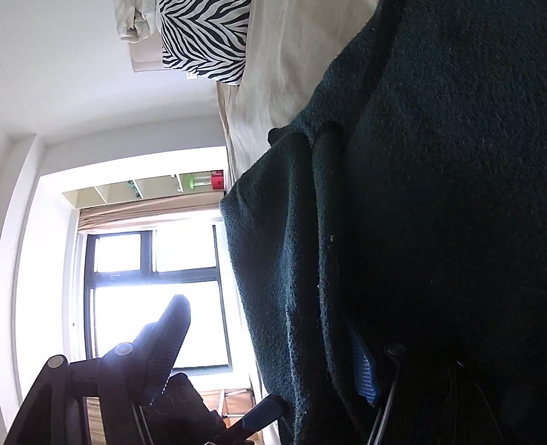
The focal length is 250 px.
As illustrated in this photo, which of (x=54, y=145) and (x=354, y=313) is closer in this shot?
(x=354, y=313)

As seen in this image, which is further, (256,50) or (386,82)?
(256,50)

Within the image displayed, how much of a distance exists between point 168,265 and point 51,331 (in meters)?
1.486

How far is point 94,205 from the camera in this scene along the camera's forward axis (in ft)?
7.862

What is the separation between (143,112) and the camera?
190.2 cm

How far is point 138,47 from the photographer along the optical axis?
121.9 cm

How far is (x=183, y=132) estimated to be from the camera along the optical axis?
203.2 cm

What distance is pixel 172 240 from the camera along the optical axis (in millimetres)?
2662

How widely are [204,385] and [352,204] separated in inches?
105.39

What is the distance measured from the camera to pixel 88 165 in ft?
5.828

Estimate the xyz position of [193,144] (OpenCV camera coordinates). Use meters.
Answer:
(-0.659, -0.652, 1.987)

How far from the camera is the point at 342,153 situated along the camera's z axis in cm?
13.4

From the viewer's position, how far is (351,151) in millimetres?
127

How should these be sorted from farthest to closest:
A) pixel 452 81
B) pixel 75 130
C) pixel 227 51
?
pixel 75 130
pixel 227 51
pixel 452 81

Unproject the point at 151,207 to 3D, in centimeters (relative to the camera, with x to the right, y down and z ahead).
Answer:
(-128.4, -17.0, 248.9)

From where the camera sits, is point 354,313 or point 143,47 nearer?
point 354,313

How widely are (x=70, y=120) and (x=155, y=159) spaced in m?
0.996

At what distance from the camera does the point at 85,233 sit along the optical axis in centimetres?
236.9

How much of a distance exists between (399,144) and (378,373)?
3.44 inches

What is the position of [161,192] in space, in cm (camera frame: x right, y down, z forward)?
(-118.7, -33.4, 254.3)

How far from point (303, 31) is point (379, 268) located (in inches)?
7.95

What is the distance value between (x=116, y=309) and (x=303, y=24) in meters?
2.932

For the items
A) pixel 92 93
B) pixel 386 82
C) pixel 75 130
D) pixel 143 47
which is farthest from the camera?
pixel 75 130
